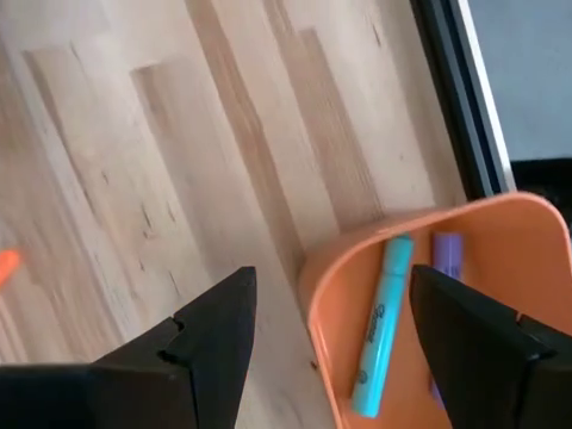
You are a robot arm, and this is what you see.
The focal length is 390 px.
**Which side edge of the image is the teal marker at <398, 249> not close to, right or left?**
Left

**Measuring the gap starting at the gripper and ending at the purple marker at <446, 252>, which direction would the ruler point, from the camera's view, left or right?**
Right

